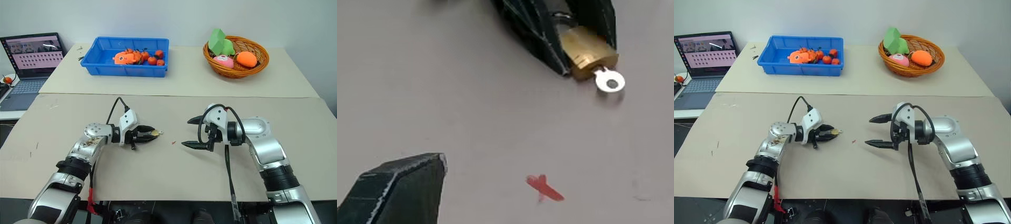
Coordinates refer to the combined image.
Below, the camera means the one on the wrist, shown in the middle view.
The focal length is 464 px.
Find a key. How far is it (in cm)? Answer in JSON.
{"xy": [609, 80], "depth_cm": 20.6}
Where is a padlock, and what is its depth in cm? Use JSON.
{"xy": [585, 53], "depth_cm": 20.9}
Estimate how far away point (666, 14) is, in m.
0.232
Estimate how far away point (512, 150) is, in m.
0.188
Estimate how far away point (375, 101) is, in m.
0.199
